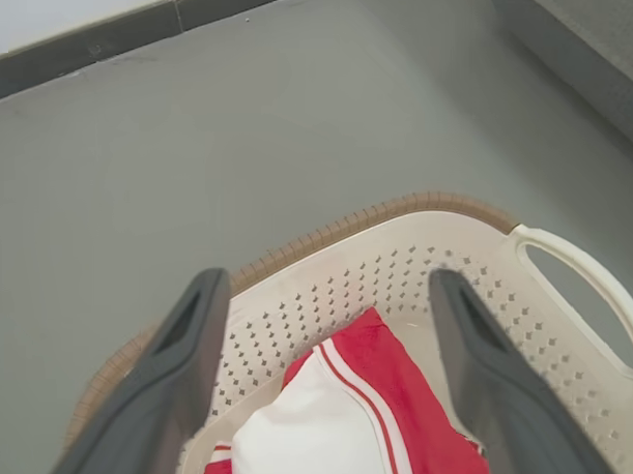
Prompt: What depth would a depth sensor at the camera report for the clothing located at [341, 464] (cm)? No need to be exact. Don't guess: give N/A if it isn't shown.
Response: 34 cm

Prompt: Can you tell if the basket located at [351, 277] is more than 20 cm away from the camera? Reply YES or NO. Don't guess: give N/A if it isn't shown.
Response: YES

